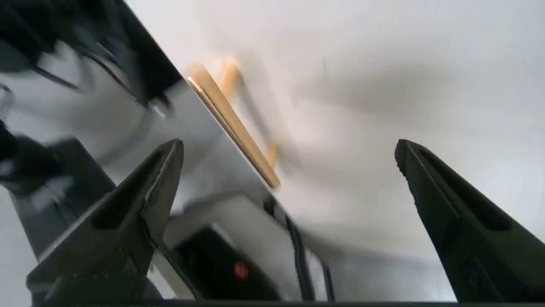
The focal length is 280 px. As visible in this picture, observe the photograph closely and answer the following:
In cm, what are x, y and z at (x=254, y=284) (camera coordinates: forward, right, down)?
(54.5, -3.5, 25.2)

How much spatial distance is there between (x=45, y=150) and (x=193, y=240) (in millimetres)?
315

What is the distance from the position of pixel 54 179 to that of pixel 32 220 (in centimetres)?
6.7

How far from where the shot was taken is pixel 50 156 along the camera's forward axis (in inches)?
17.99

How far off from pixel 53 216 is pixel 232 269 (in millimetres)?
321

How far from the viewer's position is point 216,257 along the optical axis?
58.1 centimetres

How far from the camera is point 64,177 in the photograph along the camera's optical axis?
1.491 ft

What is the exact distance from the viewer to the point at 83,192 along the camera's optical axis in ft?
1.437

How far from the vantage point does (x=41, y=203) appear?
17.31 inches

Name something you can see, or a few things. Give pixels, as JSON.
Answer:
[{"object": "handle", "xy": [234, 124]}]

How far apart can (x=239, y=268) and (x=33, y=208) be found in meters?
0.363

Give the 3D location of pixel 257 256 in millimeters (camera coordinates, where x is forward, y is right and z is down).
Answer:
(573, -30, 208)

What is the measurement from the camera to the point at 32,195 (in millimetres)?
448

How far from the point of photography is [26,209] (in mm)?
442

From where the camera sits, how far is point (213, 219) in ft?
2.062
